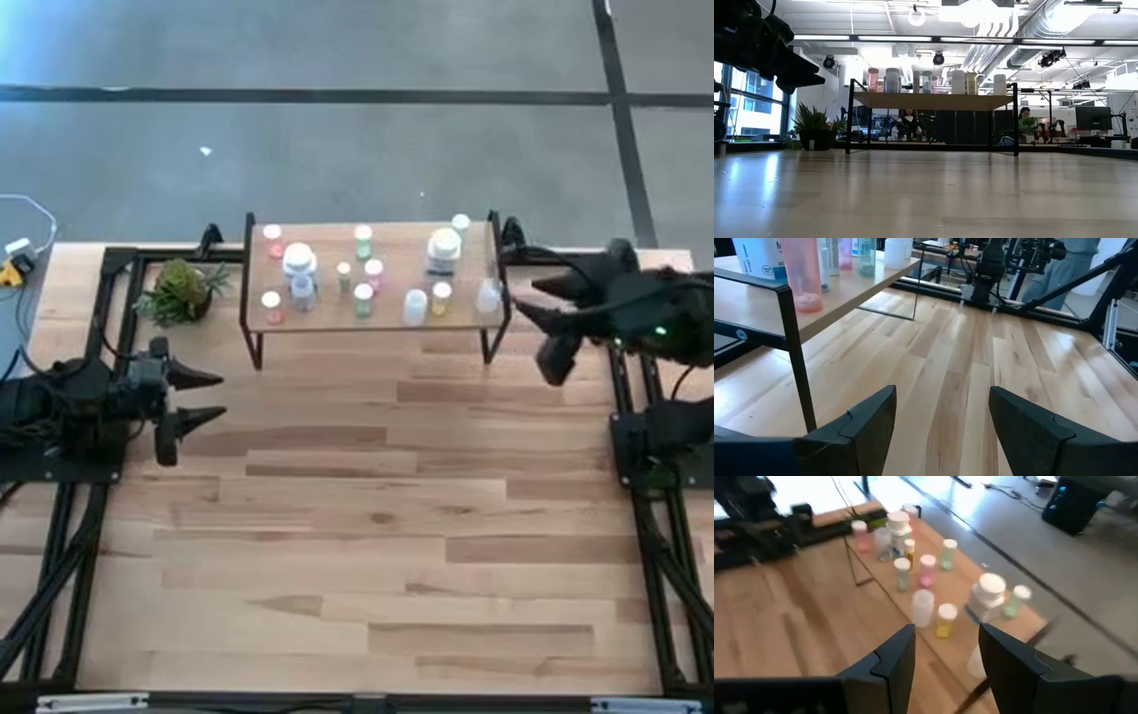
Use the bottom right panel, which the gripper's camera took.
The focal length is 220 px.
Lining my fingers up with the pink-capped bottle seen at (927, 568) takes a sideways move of 1.5 cm to the left.
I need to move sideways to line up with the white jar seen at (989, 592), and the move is 7.2 cm to the right.
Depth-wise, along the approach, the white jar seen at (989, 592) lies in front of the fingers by 18.6 cm.
